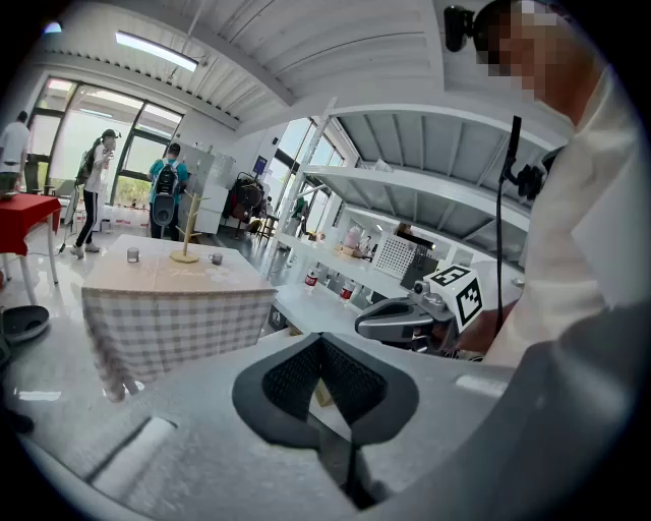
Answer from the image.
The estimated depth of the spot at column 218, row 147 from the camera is 247.7 cm.
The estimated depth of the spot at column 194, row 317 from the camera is 48.7 cm.
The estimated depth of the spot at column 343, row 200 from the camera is 127.8 cm.
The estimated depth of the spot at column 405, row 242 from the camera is 76.6 cm.
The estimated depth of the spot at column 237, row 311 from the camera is 63.6 cm.
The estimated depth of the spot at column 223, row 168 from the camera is 263.0 cm.
